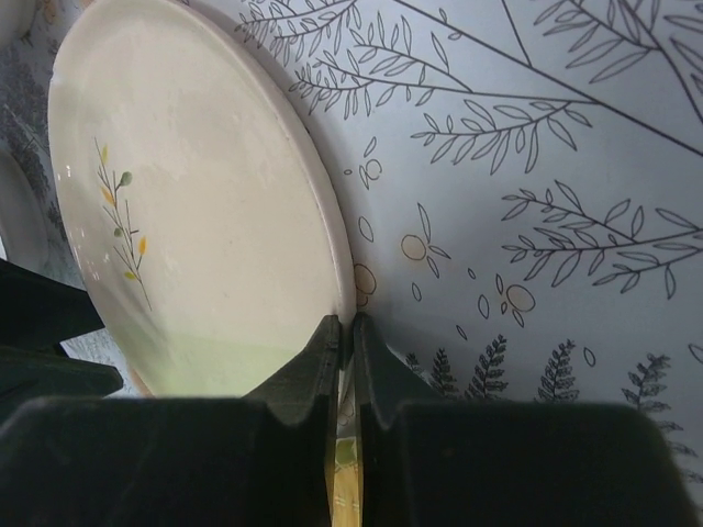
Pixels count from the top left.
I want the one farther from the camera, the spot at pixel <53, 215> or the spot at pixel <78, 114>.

spot at pixel <53, 215>

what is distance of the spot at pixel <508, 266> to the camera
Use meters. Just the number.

0.115

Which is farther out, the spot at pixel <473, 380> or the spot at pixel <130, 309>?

spot at pixel <130, 309>

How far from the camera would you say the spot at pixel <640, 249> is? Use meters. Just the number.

0.095

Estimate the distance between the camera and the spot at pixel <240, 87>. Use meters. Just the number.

0.146

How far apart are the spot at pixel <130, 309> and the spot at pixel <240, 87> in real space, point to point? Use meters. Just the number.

0.165

